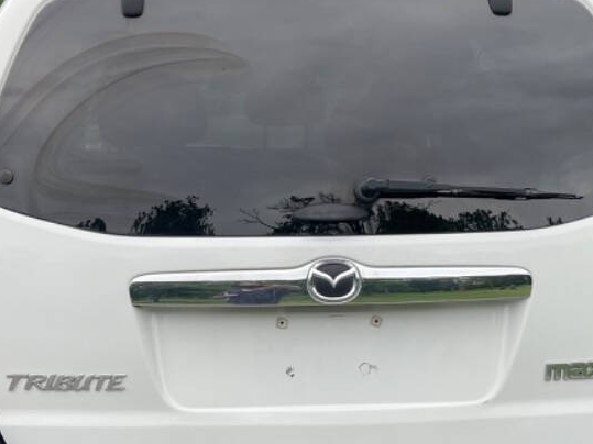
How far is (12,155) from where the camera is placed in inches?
80.1

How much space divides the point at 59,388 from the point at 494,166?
1.10m

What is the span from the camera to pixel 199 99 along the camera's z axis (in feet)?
6.76

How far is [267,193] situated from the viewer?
2.02m

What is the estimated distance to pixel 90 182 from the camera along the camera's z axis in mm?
2010

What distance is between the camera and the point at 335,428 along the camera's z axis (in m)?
2.05

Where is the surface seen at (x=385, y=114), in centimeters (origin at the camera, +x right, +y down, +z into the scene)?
(20, -24, 209)

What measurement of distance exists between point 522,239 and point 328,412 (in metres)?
0.58

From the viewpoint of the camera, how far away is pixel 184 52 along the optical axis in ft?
6.87

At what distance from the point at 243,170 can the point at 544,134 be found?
2.28 feet

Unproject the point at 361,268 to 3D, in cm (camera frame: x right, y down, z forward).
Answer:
(14, 10, 199)

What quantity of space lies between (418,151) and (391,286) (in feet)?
1.03

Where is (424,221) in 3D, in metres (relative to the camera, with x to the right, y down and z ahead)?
(0.28, 0.00, 2.03)

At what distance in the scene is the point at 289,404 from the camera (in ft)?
6.68

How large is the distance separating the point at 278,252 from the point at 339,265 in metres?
0.14

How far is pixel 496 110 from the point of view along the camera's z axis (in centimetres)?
213

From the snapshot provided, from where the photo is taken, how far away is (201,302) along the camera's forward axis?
6.46ft

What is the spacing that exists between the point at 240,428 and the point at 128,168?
2.09ft
